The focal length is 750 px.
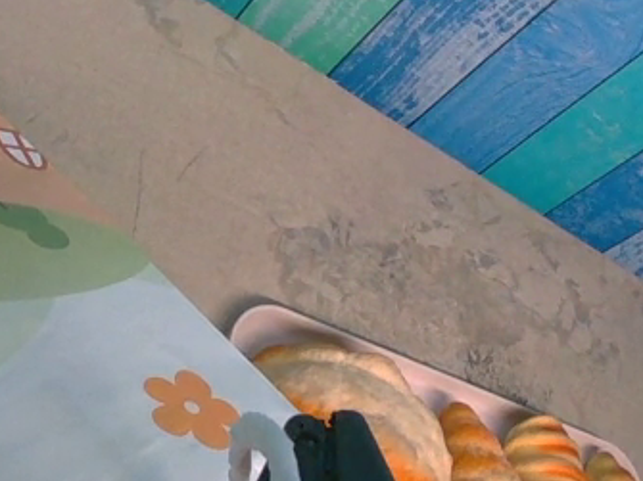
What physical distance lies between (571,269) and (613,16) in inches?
9.76

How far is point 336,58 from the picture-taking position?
0.639 metres

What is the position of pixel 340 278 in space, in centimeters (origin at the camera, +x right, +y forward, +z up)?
(1.3, 52.3, -2.6)

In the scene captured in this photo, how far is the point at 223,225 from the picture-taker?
478 mm

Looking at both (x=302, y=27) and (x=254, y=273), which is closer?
(x=254, y=273)

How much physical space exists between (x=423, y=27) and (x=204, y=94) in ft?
0.665

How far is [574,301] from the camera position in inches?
27.65

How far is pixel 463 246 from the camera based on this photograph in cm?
63.3

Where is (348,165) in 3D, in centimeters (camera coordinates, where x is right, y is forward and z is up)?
(2.1, 58.7, 5.9)

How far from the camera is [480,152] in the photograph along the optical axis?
0.716 m

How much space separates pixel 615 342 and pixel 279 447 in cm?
69.4

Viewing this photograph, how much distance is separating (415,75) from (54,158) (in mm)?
340

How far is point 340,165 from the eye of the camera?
0.582 meters

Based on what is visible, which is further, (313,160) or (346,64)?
(346,64)

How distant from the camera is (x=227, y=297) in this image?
453 mm

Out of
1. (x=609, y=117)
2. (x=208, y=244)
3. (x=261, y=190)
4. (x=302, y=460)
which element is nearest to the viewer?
(x=302, y=460)

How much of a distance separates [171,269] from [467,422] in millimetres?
213

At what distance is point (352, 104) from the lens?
0.632 m

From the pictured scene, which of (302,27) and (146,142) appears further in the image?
(302,27)

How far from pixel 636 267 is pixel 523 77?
31.0cm

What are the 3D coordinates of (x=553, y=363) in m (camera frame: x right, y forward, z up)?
(0.194, 0.633, -0.102)

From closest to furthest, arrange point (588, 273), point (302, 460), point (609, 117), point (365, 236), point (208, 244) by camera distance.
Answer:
point (302, 460) → point (208, 244) → point (365, 236) → point (609, 117) → point (588, 273)

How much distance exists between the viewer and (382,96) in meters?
0.669
